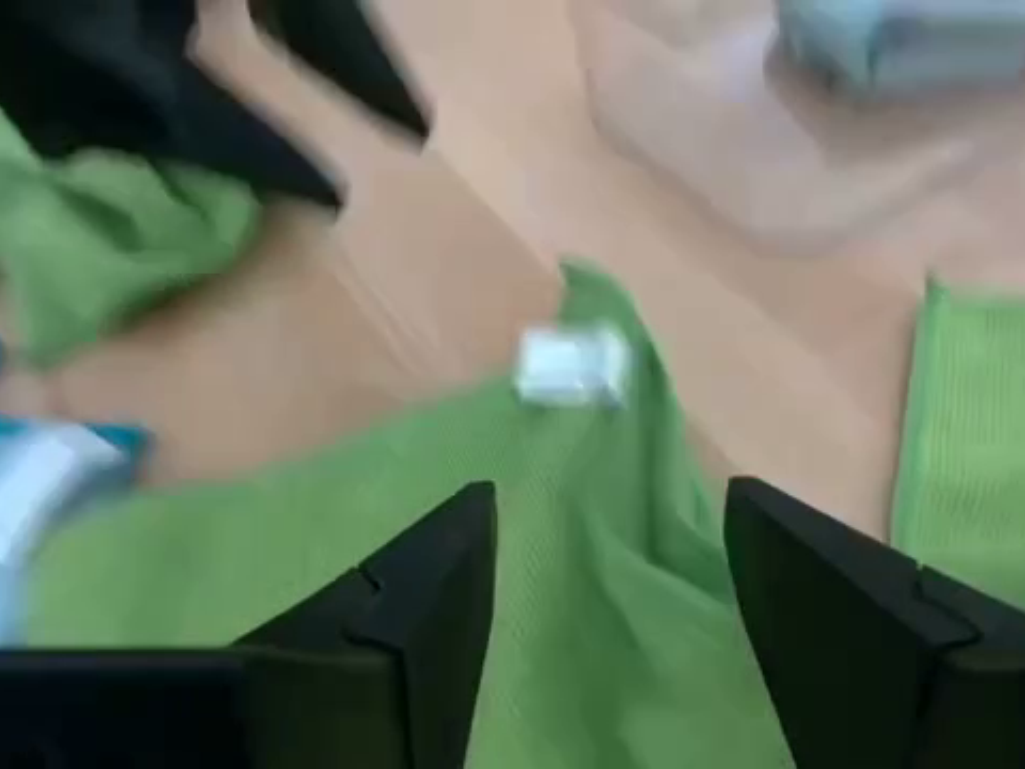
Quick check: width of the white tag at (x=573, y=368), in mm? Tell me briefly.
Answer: The span of the white tag at (x=573, y=368) from edge to edge is 38 mm.
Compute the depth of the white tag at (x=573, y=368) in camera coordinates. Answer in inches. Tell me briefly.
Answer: Along the camera's viewing axis, the white tag at (x=573, y=368) is 8.6 in out.
